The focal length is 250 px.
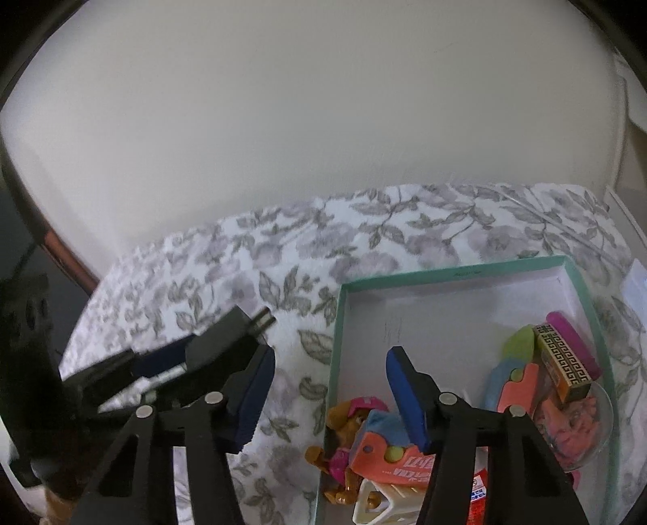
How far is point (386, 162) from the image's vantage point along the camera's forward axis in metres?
0.318

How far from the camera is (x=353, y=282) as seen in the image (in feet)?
0.707

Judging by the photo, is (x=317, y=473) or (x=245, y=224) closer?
(x=317, y=473)

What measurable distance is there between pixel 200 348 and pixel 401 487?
0.141 metres

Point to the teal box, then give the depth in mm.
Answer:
[456,272], 192 mm

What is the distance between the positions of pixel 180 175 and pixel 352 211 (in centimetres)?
35.6

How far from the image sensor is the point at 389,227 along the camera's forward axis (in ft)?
0.938

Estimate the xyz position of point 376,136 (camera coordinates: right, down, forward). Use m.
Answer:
(0.067, -0.204, 0.295)

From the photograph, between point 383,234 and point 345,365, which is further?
point 383,234

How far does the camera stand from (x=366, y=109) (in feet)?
0.880

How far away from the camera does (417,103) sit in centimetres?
24.5

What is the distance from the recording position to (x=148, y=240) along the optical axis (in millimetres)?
568

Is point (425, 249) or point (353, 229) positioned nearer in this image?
point (425, 249)

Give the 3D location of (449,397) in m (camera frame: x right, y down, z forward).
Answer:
(0.042, 0.039, 0.072)

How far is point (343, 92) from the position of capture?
0.840 ft

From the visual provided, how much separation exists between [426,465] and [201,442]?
111 millimetres

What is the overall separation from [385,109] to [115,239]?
0.877 meters

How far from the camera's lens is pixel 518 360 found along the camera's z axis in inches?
5.29
